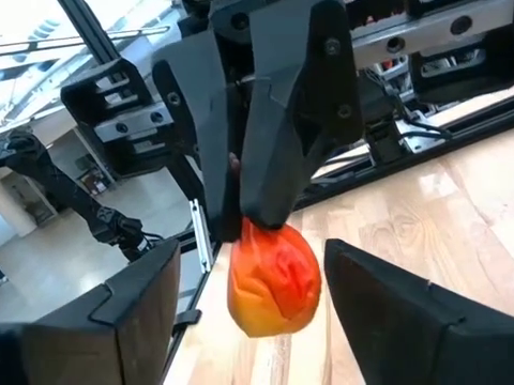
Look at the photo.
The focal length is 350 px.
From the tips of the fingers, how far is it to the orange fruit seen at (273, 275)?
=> approximately 25 mm
